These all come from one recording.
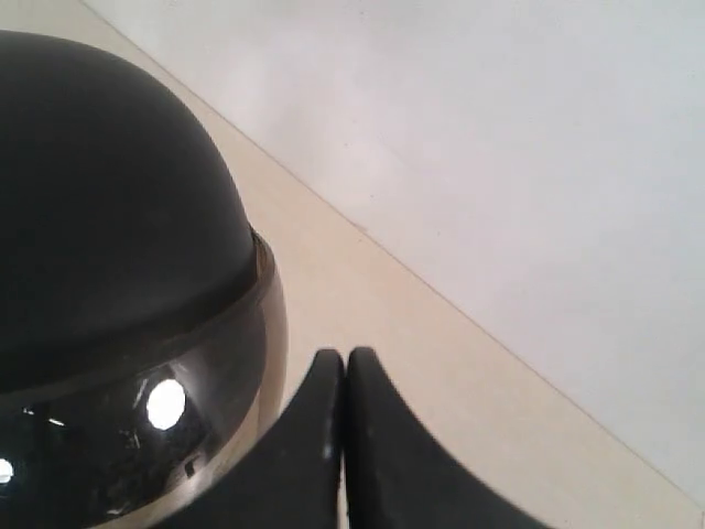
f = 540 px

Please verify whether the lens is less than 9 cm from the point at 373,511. Yes.
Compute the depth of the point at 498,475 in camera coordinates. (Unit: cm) 61.9 cm.
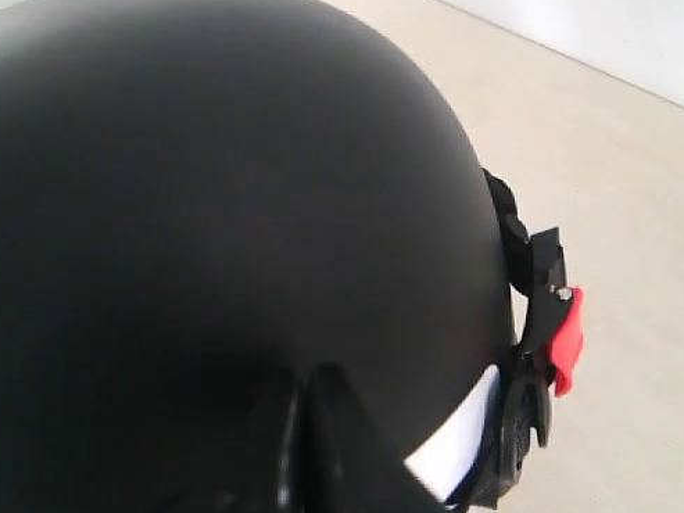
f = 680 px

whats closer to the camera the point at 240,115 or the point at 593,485 The point at 240,115.
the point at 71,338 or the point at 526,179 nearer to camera The point at 71,338.
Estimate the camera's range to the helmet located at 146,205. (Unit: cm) 11.8 cm.
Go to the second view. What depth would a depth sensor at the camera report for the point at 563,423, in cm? 45.7 cm.
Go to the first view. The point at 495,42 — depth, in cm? 50.4 cm.
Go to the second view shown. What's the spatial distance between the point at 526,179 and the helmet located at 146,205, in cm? 54.1 cm.
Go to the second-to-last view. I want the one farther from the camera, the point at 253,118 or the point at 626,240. The point at 253,118.
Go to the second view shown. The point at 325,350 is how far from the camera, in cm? 12.0 cm.
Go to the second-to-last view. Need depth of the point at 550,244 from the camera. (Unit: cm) 59.6 cm.
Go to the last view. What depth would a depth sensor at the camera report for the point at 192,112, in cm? 12.8 cm.
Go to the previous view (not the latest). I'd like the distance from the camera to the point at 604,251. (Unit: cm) 56.5 cm.
